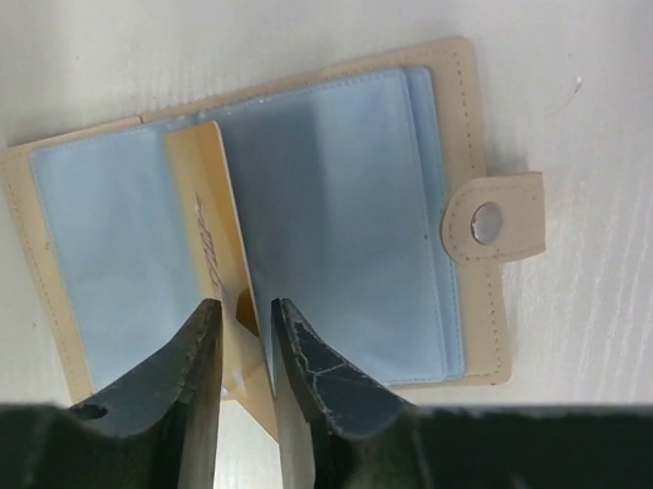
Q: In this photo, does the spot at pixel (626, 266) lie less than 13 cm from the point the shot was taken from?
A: no
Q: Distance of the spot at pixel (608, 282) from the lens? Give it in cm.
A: 16.9 cm
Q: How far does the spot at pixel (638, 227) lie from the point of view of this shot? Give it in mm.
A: 165 mm
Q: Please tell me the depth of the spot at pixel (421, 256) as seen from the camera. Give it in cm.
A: 17.3 cm
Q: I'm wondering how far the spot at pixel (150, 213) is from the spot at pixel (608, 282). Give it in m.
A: 0.142 m
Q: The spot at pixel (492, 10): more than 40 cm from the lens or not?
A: no
